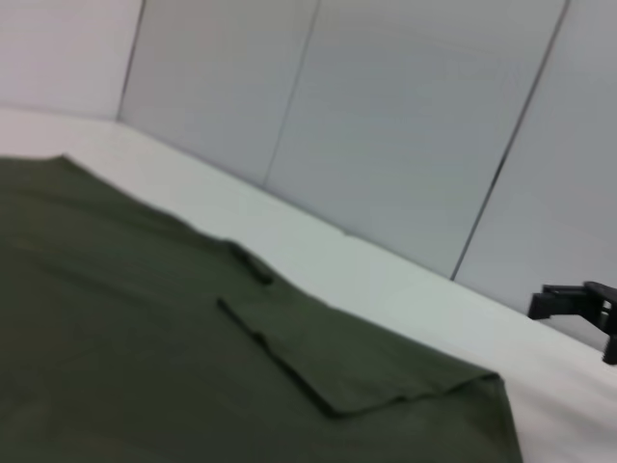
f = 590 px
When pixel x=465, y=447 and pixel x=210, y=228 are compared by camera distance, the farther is pixel x=210, y=228.
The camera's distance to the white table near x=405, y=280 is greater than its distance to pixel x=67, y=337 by 40.3 cm.
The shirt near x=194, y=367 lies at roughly 42.0 cm from the camera.
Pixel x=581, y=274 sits 79.2 cm from the camera.
